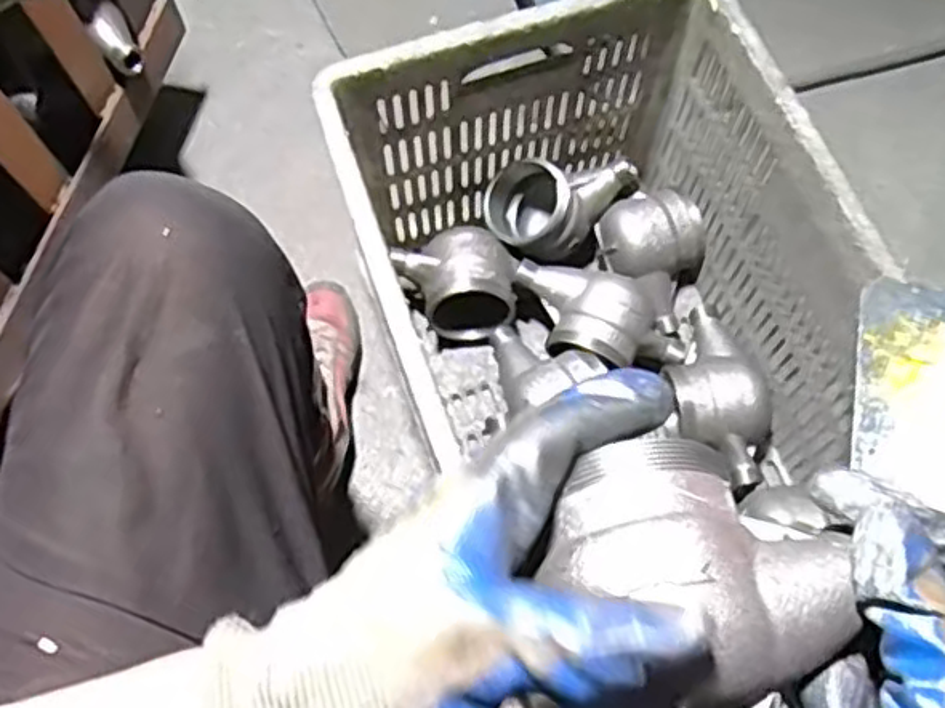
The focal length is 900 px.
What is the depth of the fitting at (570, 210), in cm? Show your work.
Opposite edges: (486, 189), (636, 189)
Physical size: about 13.4 cm
Size in pixels = 636 - 486 = 150 px
Distance = focal length * physical size / size in pixels = 900 * 13.4 / 150 = 80.4 cm
